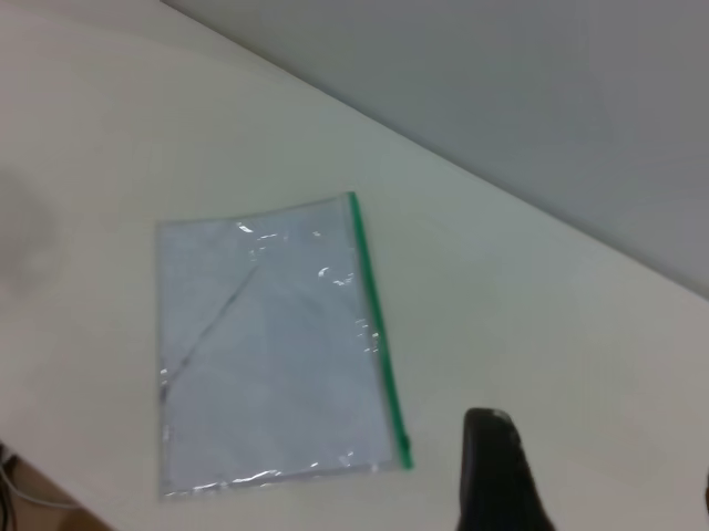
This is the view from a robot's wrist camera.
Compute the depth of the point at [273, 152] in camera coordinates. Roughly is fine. 0.85 m.
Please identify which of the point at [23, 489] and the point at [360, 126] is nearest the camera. The point at [360, 126].
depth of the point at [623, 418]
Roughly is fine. 0.70 m.
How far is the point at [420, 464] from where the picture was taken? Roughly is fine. 0.65 m.
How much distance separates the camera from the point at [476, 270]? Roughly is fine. 0.78 m.
